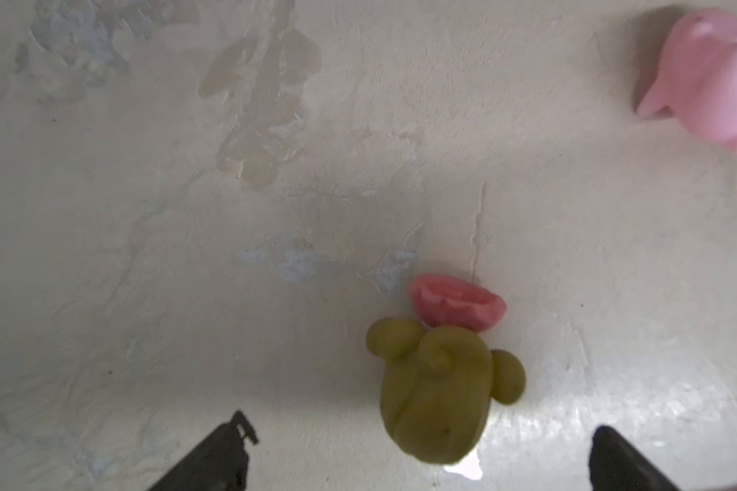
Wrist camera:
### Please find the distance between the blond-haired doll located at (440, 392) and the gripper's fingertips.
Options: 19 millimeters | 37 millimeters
19 millimeters

